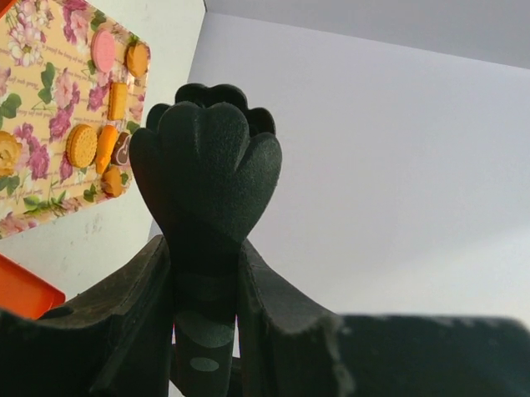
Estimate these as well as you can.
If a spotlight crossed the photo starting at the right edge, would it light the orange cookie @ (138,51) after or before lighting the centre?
after
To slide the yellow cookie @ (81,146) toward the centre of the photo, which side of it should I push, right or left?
left
